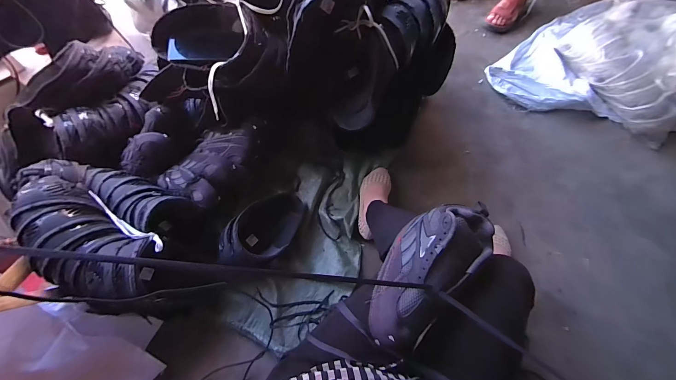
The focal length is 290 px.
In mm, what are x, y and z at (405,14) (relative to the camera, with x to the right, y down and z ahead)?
(157, -408, 681)

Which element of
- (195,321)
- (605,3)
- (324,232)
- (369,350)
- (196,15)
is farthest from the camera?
(605,3)

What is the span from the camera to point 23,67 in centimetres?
116.6

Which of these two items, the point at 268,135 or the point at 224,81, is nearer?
the point at 224,81

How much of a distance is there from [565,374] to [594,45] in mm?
1141

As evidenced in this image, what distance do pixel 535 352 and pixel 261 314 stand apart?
2.600 ft

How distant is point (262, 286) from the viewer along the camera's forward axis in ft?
2.726

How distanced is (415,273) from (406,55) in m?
0.513

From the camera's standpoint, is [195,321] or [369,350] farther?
[195,321]

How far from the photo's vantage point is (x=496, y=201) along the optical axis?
3.237ft

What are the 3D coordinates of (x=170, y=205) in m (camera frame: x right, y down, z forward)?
(-0.452, 0.043, 0.790)

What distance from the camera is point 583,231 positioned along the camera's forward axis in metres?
1.000

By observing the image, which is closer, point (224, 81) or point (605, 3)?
point (224, 81)

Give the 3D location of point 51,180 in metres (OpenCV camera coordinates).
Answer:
(-0.622, -0.021, 0.638)

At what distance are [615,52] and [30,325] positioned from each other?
1908 mm

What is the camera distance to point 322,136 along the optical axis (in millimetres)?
928

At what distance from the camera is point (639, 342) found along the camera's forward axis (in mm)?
1013

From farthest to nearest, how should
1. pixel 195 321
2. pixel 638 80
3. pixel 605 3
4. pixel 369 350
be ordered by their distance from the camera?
pixel 605 3
pixel 638 80
pixel 195 321
pixel 369 350

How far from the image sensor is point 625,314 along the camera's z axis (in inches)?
39.76

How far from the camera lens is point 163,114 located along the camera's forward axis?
82.5 cm

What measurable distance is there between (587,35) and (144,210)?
1.598 m

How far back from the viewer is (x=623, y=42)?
43.16 inches

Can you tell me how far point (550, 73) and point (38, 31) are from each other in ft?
6.184
